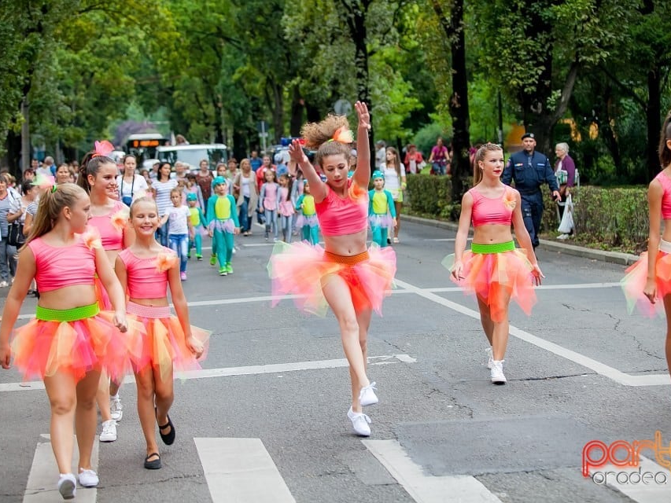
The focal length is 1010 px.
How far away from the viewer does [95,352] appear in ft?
18.8

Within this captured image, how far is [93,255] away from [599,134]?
2568 cm

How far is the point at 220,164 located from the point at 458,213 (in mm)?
6260

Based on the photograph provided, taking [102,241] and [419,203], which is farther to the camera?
[419,203]

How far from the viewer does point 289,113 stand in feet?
220

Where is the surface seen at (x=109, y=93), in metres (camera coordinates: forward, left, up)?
(58.96, 13.16, 9.24)

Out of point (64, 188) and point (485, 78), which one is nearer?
point (64, 188)

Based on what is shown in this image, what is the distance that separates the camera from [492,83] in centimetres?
2772

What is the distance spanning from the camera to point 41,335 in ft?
18.7

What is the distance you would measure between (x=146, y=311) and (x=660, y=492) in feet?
10.4

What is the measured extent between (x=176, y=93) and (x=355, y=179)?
68.3 metres

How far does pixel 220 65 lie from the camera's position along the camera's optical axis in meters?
58.2

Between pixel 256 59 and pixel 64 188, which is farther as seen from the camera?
pixel 256 59

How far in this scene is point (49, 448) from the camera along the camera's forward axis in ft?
22.3

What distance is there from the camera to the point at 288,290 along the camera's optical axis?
7.38 metres

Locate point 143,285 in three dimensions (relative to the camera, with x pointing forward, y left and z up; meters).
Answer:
(6.28, 1.19, -0.21)

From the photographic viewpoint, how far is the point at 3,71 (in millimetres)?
23919

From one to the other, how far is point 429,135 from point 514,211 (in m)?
50.6

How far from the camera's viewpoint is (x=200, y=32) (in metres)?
52.8

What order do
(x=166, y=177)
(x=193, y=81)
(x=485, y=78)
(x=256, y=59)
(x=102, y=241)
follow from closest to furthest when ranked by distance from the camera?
(x=102, y=241) → (x=166, y=177) → (x=485, y=78) → (x=256, y=59) → (x=193, y=81)

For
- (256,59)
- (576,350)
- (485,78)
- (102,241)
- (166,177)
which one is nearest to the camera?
(102,241)

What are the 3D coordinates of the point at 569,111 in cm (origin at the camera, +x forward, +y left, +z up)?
(3146, -729, 434)

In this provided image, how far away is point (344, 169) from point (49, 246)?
2095mm
